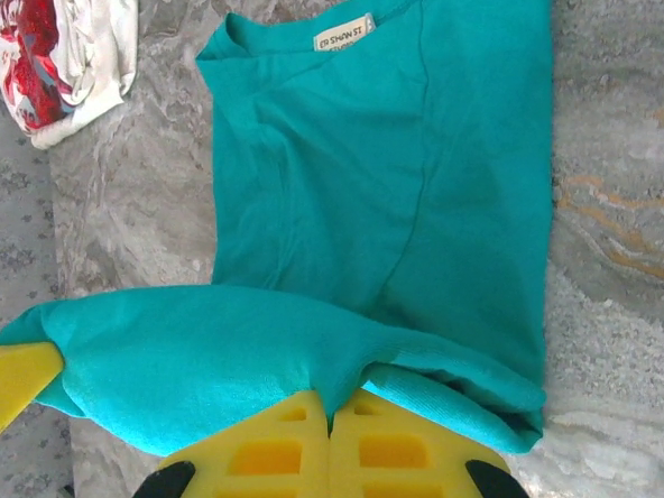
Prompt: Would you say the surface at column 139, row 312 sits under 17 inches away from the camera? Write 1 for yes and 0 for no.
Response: 1

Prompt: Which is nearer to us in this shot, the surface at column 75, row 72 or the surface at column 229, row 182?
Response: the surface at column 229, row 182

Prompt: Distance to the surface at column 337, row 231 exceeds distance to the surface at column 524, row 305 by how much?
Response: 2.3 inches

